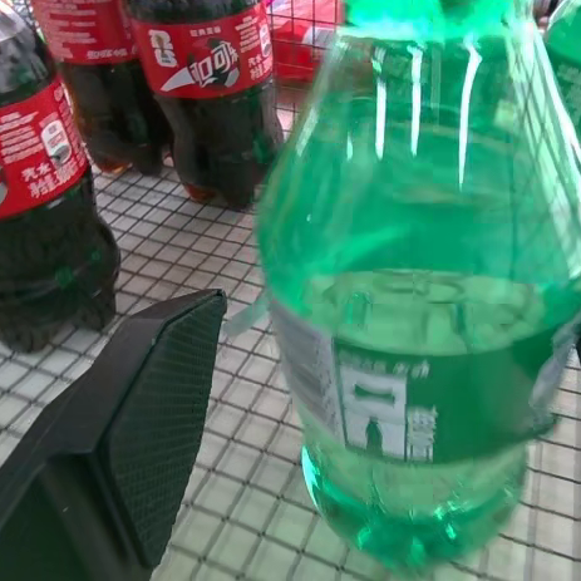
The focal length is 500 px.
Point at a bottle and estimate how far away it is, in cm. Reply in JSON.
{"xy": [33, 251], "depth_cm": 18.3}
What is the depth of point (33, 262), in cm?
18.6
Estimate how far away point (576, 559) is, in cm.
15.3
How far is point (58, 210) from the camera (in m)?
0.18
